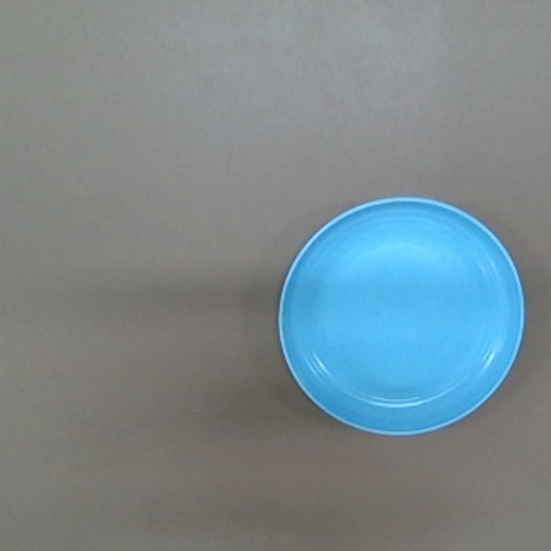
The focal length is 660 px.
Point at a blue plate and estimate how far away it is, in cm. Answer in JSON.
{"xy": [403, 294], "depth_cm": 54.7}
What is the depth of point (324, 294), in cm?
54.3
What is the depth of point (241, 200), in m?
0.527
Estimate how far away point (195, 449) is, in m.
0.583
